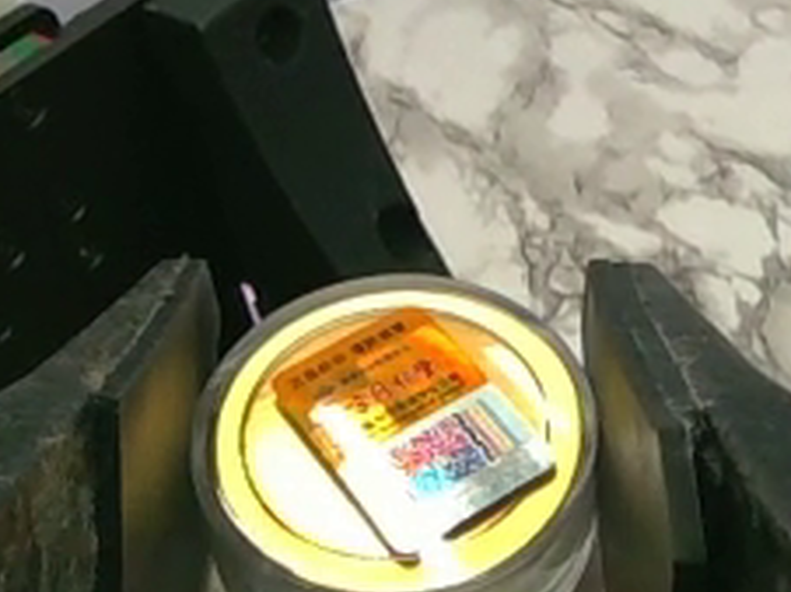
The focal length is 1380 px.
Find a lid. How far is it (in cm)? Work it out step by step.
Position in the image: (400, 429)
Edge pixels: (197, 478), (589, 478)
Size in pixels = 589 - 197 = 392 px
Real size ≈ 3.7 cm
Distance from the camera = focal length × real size / size in pixels = 1380 × 3.7 / 392 = 13.0 cm
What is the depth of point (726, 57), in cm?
72.0
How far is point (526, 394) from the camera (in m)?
0.137
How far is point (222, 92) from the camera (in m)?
0.175
